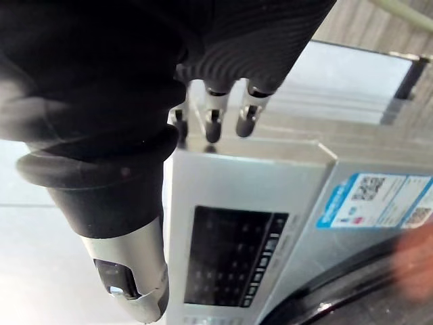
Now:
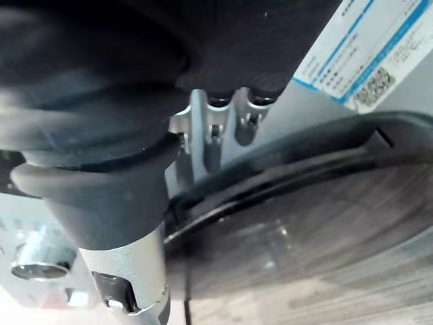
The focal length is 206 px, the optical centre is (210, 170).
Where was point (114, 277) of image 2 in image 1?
on the gripper
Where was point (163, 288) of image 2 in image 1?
on the gripper
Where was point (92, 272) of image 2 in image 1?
on the gripper
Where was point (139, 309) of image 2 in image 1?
on the gripper
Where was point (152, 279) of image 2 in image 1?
on the gripper
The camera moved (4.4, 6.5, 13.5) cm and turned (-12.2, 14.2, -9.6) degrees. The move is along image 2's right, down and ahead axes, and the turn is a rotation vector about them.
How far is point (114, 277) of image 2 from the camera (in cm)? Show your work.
Match in image 1: it moves with the camera, so can't triangulate
Depth ≈ 8.8 cm
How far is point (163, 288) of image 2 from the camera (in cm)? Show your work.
Match in image 1: it moves with the camera, so can't triangulate
Depth ≈ 11.1 cm
